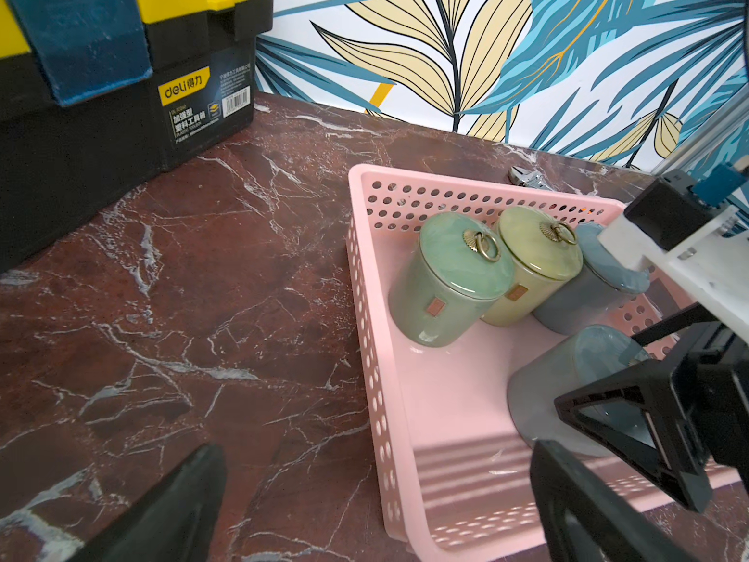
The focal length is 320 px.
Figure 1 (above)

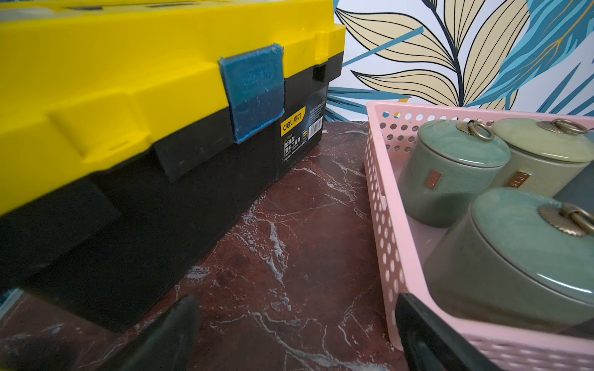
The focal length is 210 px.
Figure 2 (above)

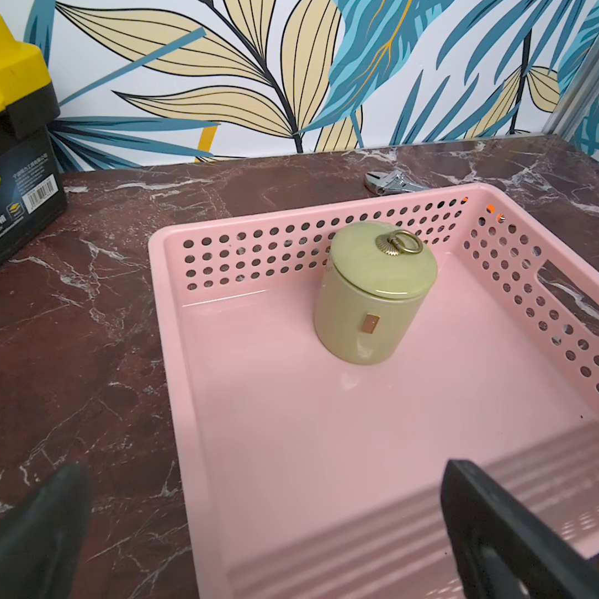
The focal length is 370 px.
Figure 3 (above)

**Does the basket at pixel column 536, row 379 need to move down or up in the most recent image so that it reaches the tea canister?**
up

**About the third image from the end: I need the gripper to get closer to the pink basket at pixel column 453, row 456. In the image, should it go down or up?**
down

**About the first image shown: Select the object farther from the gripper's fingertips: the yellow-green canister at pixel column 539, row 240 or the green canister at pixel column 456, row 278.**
yellow-green canister

